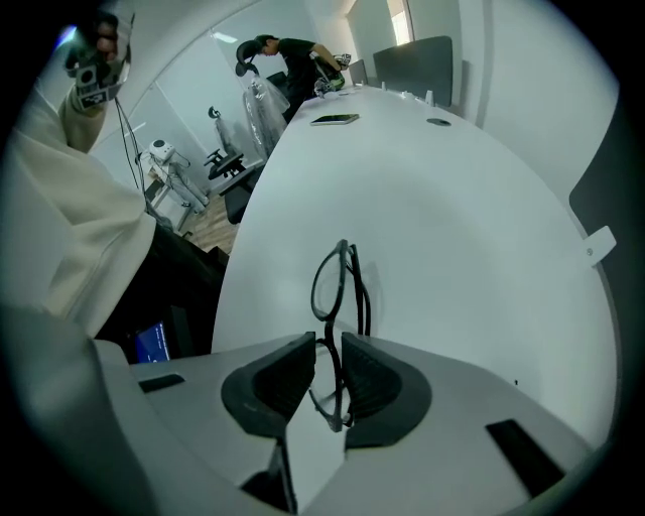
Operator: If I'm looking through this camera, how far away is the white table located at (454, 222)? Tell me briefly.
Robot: Roughly 14.1 centimetres.
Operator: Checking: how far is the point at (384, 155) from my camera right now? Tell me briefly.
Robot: Around 23.4 centimetres.
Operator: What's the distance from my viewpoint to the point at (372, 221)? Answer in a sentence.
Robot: The camera is 17.3 centimetres from the point at (372, 221).
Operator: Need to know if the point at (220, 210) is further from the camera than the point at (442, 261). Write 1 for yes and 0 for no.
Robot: 1
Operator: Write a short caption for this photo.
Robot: A gripper reaches for black-framed glasses while two people are nearby in a bright room.
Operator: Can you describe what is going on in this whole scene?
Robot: A gripper with two dark fingers is positioned at a pair of black-framed glasses on a long white table. A person in a cream top is at the left, and another person in dark clothes leans over near the far end of the table, where a phone also lies. Office chairs and some white equipment stand in the background of the white-walled room.
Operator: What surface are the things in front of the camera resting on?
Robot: They are on a long, smooth white table.
